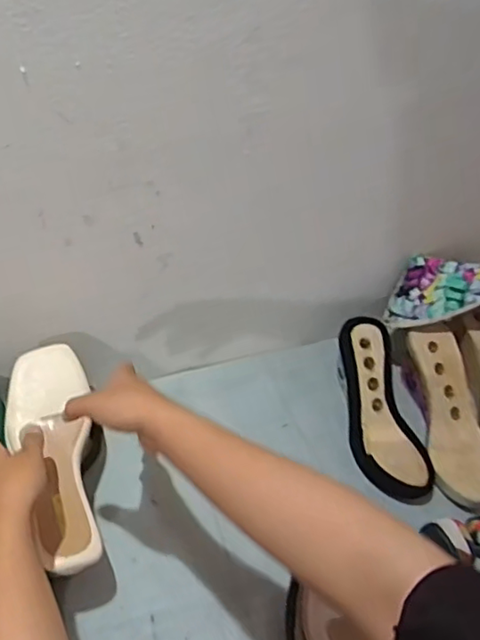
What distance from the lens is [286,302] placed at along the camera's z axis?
742 mm

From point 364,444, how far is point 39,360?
0.391 m

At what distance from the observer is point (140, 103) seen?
52.2 cm

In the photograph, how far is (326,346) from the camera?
783 mm

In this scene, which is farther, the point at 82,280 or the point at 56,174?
the point at 82,280

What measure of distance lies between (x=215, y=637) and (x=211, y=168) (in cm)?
46.1

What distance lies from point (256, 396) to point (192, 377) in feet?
0.290

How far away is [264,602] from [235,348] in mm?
314

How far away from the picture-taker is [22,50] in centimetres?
46.4

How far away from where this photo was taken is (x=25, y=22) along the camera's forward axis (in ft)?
1.480

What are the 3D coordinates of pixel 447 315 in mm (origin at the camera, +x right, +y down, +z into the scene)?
(252, 1, 759)

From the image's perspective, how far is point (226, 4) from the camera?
491mm

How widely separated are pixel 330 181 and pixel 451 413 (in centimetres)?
32.3

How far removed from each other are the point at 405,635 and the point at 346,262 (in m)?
0.489

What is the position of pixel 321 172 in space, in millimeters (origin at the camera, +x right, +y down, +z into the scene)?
(80, -143, 644)

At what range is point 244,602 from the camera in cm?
60.3

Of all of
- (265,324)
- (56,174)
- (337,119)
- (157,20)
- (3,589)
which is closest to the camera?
(3,589)

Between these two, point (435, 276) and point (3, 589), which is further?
point (435, 276)

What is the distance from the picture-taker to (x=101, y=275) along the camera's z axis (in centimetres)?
64.1

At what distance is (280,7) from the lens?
0.506m

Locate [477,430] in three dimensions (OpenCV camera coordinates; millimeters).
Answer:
(293, 141, 748)

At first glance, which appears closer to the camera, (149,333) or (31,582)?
(31,582)

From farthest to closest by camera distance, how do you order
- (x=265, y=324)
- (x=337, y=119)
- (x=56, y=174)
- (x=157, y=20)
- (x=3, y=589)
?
(x=265, y=324), (x=337, y=119), (x=56, y=174), (x=157, y=20), (x=3, y=589)
